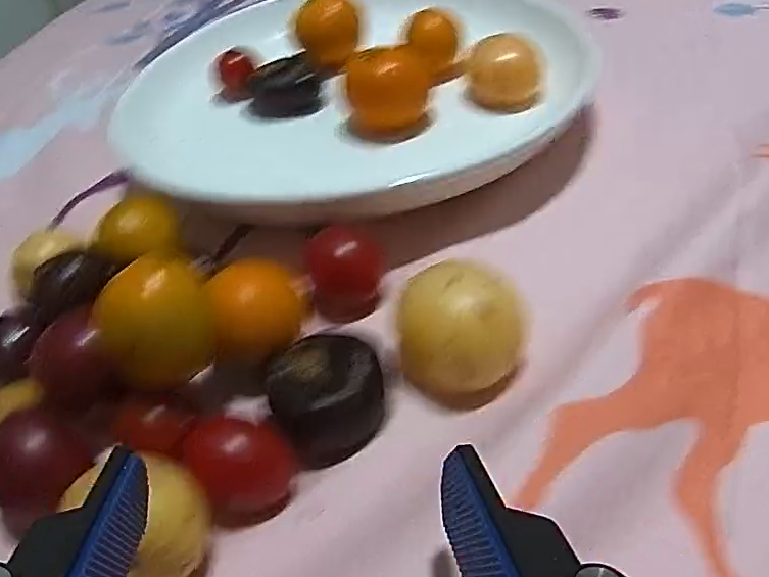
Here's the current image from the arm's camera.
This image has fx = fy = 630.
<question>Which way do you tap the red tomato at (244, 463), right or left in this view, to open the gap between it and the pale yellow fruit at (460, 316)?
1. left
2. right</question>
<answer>1</answer>
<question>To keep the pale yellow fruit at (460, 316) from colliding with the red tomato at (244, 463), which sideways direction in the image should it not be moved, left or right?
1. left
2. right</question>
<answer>1</answer>
